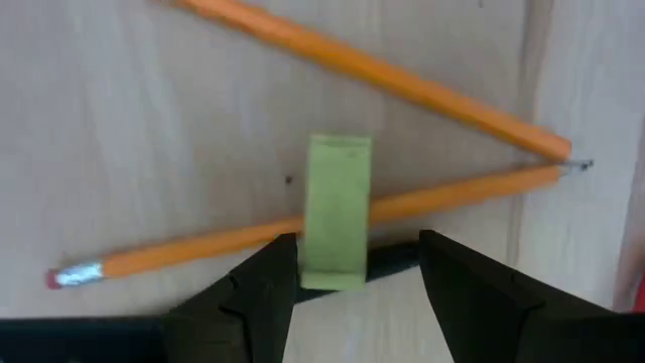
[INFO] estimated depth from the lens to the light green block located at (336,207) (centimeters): 10.4
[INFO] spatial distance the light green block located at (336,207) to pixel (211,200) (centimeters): 4.4
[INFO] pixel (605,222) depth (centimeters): 12.8
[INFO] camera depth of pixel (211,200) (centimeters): 11.3
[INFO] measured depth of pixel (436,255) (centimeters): 9.1
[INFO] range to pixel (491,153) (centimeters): 11.7
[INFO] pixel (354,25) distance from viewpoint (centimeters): 10.2
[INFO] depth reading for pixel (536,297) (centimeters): 6.2
